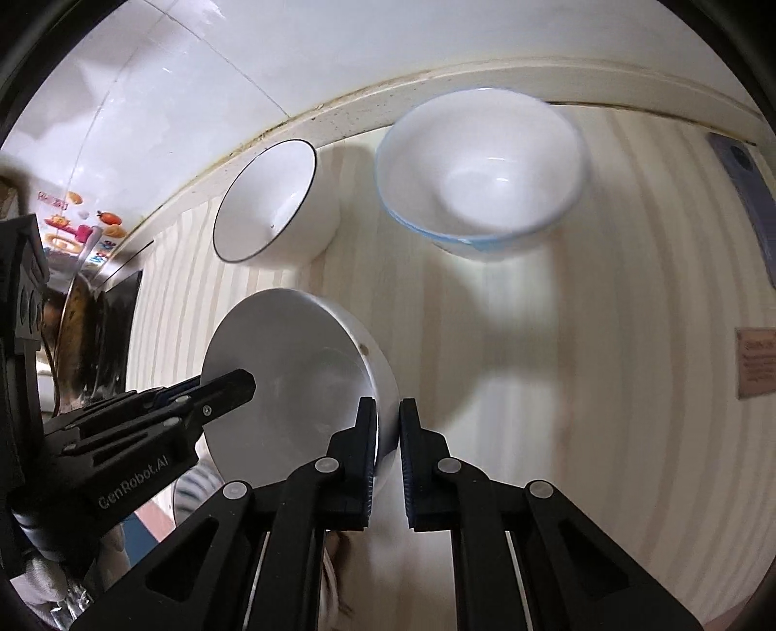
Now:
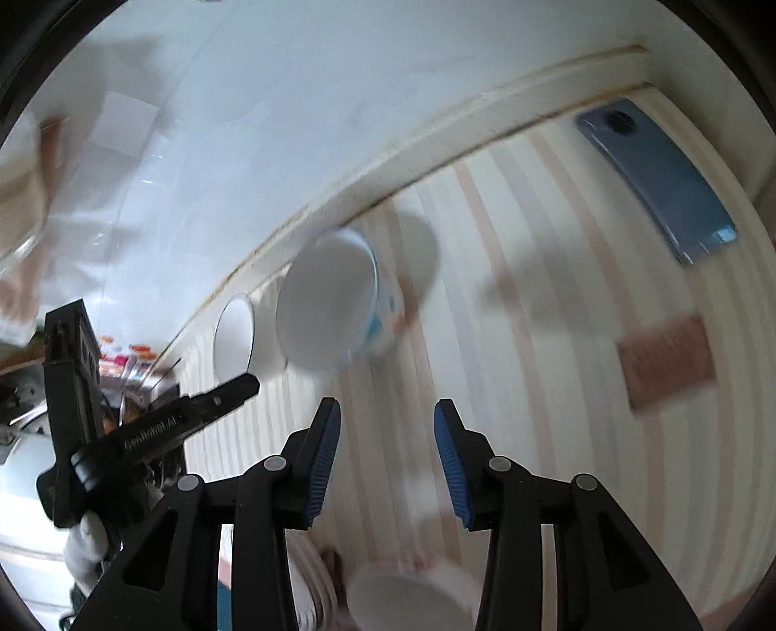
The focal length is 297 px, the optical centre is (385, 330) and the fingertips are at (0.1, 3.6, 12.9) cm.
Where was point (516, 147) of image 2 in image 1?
[665, 129]
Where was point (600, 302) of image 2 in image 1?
[729, 291]
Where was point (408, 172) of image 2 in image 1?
[559, 91]
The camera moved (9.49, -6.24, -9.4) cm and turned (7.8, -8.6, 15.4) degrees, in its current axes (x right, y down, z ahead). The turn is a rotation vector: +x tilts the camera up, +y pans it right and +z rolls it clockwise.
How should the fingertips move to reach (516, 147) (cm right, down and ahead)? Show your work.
Match in image 1: (665, 129)
Lens distortion: too large to triangulate
Depth by eye: about 20.7 cm
Right of the camera: about 11.6 cm
Down from the camera: about -16.2 cm
From the fingertips = (right, down, depth) - fingertips = (11.6, -16.2, 20.7) - (0.1, 3.6, 12.9) = (11.5, -19.8, 7.8) cm
Would closing now pinch that exact spot? no
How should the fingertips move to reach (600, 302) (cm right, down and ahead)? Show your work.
Match in image 1: (729, 291)
Lens distortion: too large to triangulate
Depth by eye: about 16.0 cm
Right of the camera: about 14.4 cm
Down from the camera: about -1.9 cm
From the fingertips = (right, down, depth) - fingertips = (14.4, -1.9, 16.0) - (0.1, 3.6, 12.9) = (14.3, -5.5, 3.1) cm
Would closing now pinch that exact spot? no
